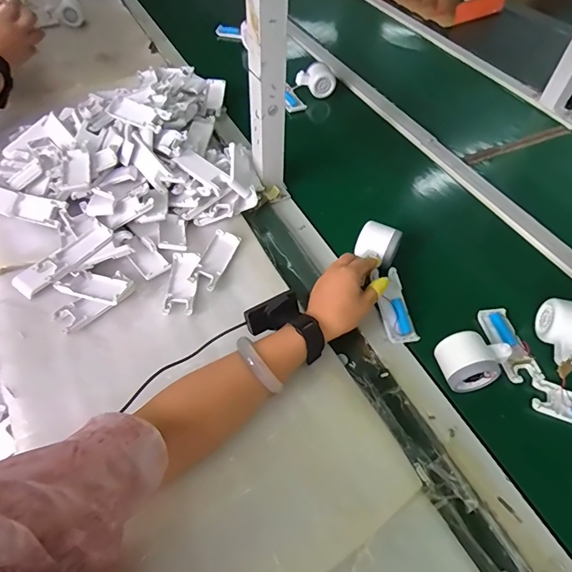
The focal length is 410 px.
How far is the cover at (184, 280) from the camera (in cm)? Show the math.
Opposite edges: (180, 252), (168, 314)
Real size ≈ 8.6 cm
Size in the image = √((180 − 168)² + (314 − 252)²) = 63 px
Distance = focal length × real size ÷ size in the image = 410 × 8.6 ÷ 63 = 56.0 cm
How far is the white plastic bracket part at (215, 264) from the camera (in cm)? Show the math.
Opposite edges: (237, 236), (206, 289)
Real size ≈ 8.7 cm
Size in the image = √((237 − 206)² + (289 − 236)²) = 61 px
Distance = focal length × real size ÷ size in the image = 410 × 8.7 ÷ 61 = 58.5 cm
